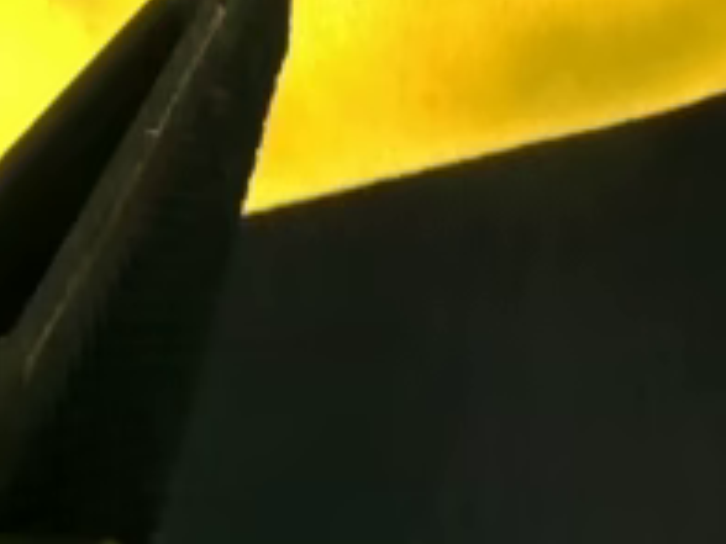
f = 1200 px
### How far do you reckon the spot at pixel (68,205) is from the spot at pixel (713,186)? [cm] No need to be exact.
About 23 cm

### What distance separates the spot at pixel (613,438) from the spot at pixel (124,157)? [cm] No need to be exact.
About 25 cm

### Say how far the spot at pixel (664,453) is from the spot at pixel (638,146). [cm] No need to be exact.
About 9 cm

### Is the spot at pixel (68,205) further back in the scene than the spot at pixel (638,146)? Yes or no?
No

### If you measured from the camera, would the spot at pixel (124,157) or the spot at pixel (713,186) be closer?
The spot at pixel (124,157)

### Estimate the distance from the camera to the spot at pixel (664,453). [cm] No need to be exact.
About 33 cm

